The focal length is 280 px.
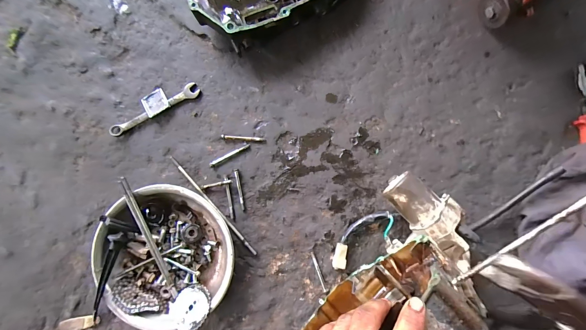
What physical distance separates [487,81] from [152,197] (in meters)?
0.539

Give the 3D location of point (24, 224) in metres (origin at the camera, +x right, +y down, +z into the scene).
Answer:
(-0.432, 0.096, 0.446)

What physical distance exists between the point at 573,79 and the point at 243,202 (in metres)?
0.518

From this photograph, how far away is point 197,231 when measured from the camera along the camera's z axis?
17.08 inches

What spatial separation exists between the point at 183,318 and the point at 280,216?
0.663ft

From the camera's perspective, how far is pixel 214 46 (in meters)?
0.453

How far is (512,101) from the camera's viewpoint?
413mm

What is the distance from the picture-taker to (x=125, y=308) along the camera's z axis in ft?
1.344

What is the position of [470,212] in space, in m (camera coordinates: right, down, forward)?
(0.261, 0.070, 0.407)

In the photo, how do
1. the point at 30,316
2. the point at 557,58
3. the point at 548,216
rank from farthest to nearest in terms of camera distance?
the point at 30,316, the point at 557,58, the point at 548,216

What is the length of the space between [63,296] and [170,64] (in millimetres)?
418

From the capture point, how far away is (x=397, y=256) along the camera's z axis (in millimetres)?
354

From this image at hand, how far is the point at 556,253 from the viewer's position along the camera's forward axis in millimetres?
360

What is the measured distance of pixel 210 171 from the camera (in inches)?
17.54

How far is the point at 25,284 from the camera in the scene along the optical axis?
1.528ft

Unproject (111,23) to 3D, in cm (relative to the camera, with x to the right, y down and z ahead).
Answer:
(-30.6, -23.9, 46.8)

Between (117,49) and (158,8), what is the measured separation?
0.098 m

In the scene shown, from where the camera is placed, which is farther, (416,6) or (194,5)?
(416,6)

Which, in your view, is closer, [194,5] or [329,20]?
[194,5]

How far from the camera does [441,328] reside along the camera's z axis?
221 mm

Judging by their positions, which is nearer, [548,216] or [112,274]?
[548,216]

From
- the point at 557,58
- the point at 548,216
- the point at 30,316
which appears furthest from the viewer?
the point at 30,316

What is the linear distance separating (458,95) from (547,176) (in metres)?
0.156
